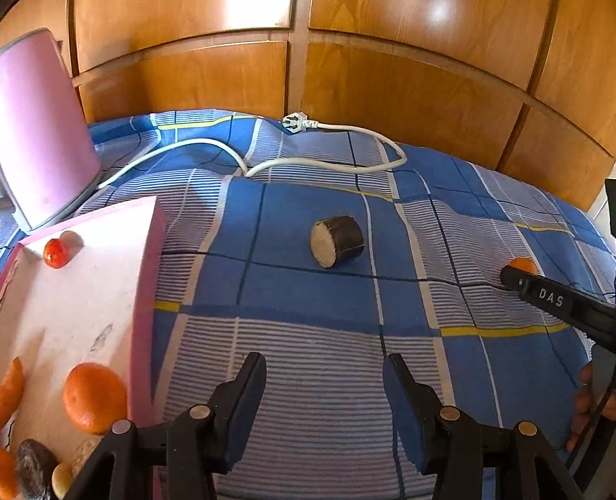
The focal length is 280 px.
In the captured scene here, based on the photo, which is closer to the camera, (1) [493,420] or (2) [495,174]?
(1) [493,420]

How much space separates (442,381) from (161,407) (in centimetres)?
17.0

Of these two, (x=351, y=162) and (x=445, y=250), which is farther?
(x=351, y=162)

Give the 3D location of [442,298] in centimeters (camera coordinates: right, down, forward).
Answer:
(10.4, 3.6, 19.5)

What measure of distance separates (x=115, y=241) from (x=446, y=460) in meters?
0.264

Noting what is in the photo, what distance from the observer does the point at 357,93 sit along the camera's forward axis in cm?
35.7

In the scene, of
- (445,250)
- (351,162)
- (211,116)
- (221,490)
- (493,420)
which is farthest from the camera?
(211,116)

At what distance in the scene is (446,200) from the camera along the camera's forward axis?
0.290 meters

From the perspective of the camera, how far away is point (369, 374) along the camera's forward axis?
5.83 inches

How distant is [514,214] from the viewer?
303mm

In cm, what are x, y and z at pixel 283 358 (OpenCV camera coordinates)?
(-1.5, 6.3, 15.2)

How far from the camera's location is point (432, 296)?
196 mm

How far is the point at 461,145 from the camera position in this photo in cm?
39.9

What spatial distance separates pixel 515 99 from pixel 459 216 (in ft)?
0.967

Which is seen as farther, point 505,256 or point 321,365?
point 505,256

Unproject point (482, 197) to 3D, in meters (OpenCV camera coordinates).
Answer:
(0.233, -0.079, 0.316)

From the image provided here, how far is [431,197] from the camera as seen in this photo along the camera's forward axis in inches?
11.08

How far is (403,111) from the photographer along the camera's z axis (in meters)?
0.371

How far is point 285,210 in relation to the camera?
9.44 inches

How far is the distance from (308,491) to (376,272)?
159mm

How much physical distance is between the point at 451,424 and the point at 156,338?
165 mm

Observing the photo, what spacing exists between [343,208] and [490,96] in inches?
13.78

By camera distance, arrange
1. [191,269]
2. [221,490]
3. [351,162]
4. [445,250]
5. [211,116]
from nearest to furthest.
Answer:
[221,490] < [191,269] < [445,250] < [351,162] < [211,116]
